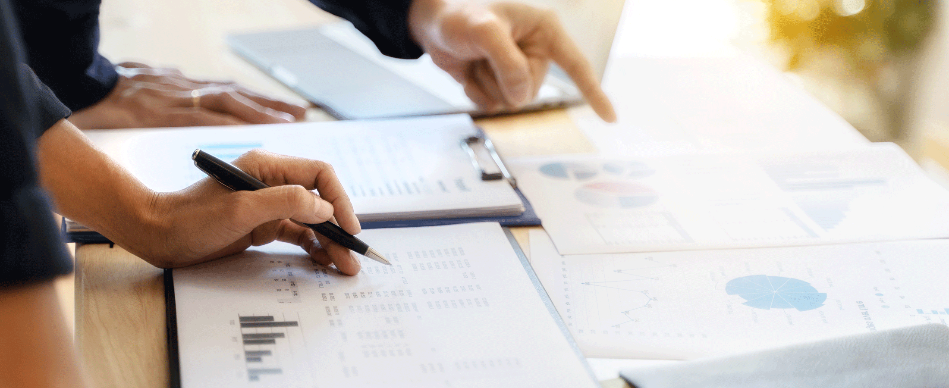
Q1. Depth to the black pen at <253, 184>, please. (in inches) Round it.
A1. 21

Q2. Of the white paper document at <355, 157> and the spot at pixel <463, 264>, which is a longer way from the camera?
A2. white paper document at <355, 157>

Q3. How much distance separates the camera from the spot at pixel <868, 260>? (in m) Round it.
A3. 0.60

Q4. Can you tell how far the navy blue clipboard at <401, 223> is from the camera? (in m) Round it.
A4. 0.61

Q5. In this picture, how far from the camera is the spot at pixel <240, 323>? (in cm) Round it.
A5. 49

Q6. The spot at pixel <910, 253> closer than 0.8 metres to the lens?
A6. yes

